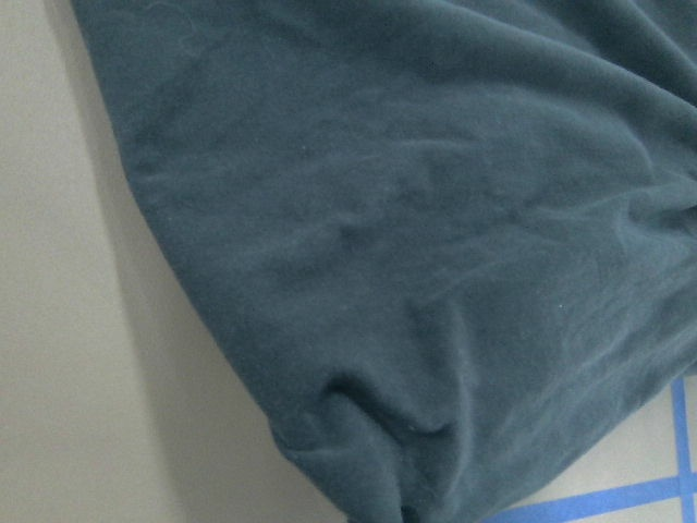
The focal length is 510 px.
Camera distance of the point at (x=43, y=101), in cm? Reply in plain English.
15.9 cm, roughly.
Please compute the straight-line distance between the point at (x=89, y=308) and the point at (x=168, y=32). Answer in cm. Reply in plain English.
Around 9.7 cm.
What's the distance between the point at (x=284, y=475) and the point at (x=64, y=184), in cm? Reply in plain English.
They're about 11.9 cm apart.
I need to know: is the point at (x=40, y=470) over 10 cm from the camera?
Yes.
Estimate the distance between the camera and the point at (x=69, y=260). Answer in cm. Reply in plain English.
It's about 15.6 cm away.
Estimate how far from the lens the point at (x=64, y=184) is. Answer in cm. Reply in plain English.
15.8 cm.
